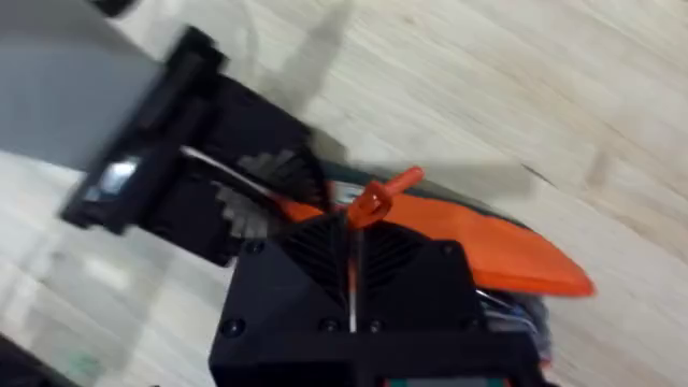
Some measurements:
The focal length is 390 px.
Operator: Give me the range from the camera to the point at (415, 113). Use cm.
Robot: The point at (415, 113) sits about 34.3 cm away.
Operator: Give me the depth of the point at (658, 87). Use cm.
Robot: It's 33.3 cm away.
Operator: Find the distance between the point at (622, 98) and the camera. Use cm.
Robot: It's 33.4 cm away.
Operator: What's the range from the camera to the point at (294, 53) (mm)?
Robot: The camera is 350 mm from the point at (294, 53).
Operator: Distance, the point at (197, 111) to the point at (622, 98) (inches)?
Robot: My estimate is 13.5 in.
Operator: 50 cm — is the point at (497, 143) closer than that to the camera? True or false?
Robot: True.
